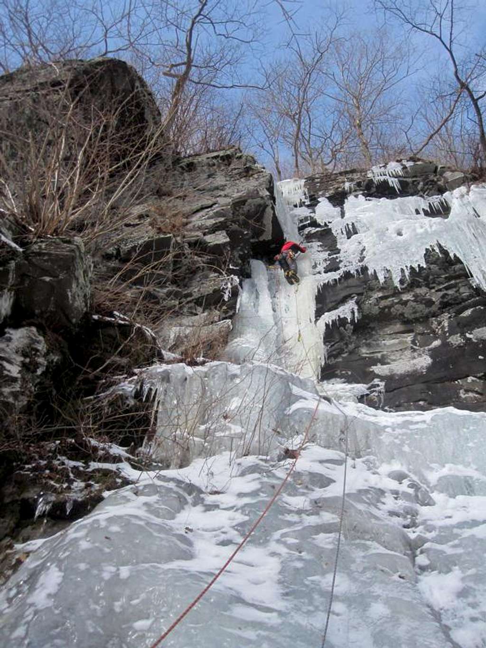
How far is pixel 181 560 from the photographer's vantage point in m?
2.33

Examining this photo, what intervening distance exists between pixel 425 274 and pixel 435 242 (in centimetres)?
53

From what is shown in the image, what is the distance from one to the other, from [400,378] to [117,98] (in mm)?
4844

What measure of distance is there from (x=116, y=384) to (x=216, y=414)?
77 cm

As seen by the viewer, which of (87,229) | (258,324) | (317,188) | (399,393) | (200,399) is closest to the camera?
(200,399)

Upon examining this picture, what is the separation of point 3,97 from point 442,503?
5.83 meters

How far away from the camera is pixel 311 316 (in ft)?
22.9

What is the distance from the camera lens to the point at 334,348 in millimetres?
6516

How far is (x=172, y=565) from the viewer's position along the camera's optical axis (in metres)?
2.26

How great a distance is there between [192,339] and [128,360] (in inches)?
48.8

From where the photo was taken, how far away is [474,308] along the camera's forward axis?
20.6 ft

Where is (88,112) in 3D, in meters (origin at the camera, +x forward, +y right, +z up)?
(6.50, -1.95, 2.67)

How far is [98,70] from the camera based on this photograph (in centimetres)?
667

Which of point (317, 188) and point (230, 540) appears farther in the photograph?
point (317, 188)

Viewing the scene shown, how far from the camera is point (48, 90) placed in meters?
5.28

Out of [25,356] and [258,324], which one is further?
[258,324]

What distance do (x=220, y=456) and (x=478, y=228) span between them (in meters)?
5.40

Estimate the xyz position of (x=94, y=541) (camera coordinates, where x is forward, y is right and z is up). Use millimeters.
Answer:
(2328, -671, -983)

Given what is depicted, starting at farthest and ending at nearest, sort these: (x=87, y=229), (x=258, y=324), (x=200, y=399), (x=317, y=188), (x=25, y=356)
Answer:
1. (x=317, y=188)
2. (x=258, y=324)
3. (x=87, y=229)
4. (x=200, y=399)
5. (x=25, y=356)

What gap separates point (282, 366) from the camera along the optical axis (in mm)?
5844

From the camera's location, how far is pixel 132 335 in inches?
159

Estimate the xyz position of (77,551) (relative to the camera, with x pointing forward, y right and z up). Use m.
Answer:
(2.28, -0.73, -1.00)

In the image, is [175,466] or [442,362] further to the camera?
[442,362]
